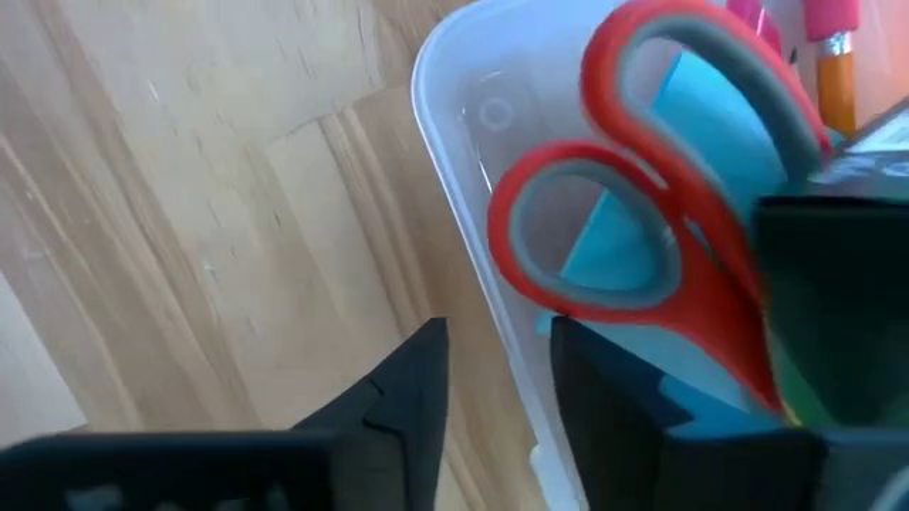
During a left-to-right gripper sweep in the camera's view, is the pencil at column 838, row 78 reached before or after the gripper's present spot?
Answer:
after
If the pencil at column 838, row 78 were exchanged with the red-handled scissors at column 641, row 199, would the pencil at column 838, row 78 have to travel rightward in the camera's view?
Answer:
no
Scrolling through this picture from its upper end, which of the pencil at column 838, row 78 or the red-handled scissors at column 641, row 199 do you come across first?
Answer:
the pencil
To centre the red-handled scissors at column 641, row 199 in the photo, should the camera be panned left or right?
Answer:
right
